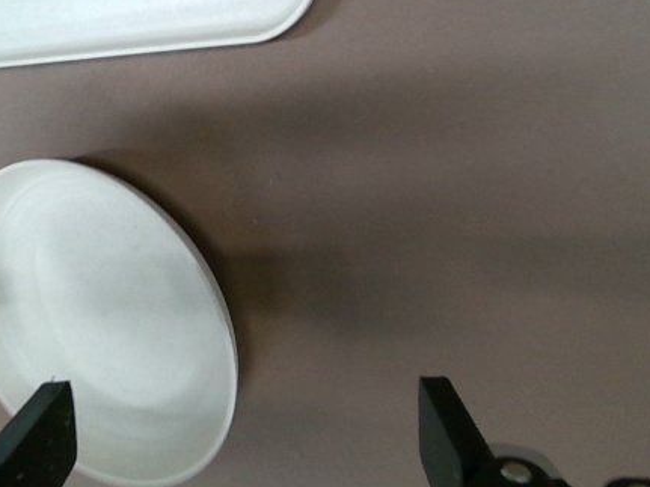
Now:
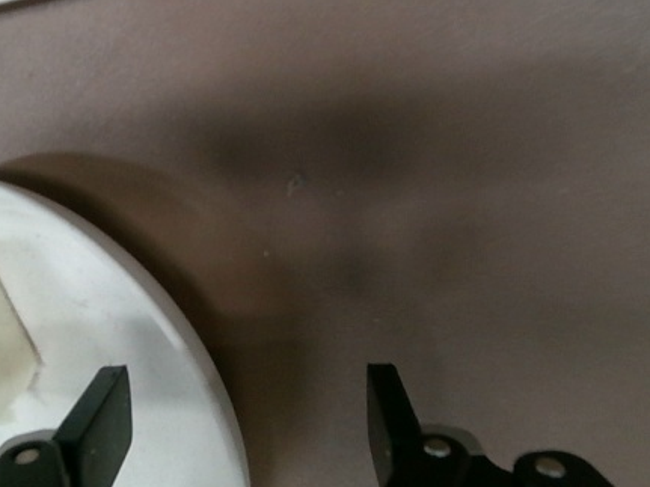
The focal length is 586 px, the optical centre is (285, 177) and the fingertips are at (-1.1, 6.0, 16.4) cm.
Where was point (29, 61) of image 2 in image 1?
[110, 90]
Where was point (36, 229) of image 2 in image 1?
[107, 198]
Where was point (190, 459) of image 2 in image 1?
[202, 351]
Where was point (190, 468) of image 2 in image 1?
[201, 356]
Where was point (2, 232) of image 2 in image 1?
[83, 199]
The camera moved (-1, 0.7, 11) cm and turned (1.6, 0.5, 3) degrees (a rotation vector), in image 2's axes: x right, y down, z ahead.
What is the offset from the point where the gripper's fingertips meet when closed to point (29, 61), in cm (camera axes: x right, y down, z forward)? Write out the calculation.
Same point in image 1: (110, 90)
Lens distortion: small
Without the rotation = (110, 90) rotated by (-1.6, -0.5, -3) degrees = (101, 116)
Parallax in x = 101 - 29 = 72 px
Pixels from centre = 101 - 285 = -184 px
Depth = (focal length × move right - pixels from centre × move ahead) / parallax = (586 × (-1) - (-184) × 11) / 72 = (-586 - (-2024)) / 72 = 1438 / 72 = 20.0 cm
Right of the camera = (x - centre x) × depth / focal length = (29 - 285) × 20.0 / 586 = -8.7 cm
Down from the camera = (y - centre y) × depth / focal length = (61 - 177) × 20.0 / 586 = -4.0 cm
From the fingertips = (right, down, depth) - fingertips = (-8.7, -4.0, 20.0) - (-1.1, 6.0, 16.4) = (-7.6, -10.0, 3.6) cm
Between the fingers? no
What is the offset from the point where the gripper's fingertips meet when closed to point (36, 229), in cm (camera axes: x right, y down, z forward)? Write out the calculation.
Same point in image 1: (107, 198)
Lens distortion: small
Without the rotation = (107, 198) rotated by (-1.6, -0.5, -3) degrees = (103, 224)
Parallax in x = 103 - 36 = 67 px
Pixels from centre = 103 - 285 = -182 px
Depth = (focal length × move right - pixels from centre × move ahead) / parallax = (586 × (-1) - (-182) × 11) / 67 = (-586 - (-2002)) / 67 = 1416 / 67 = 21.1 cm
Right of the camera = (x - centre x) × depth / focal length = (36 - 285) × 21.1 / 586 = -9.0 cm
Down from the camera = (y - centre y) × depth / focal length = (229 - 177) × 21.1 / 586 = 1.9 cm
From the fingertips = (right, down, depth) - fingertips = (-9.0, 1.9, 21.1) - (-1.1, 6.0, 16.4) = (-7.9, -4.1, 4.7) cm
Between the fingers? no
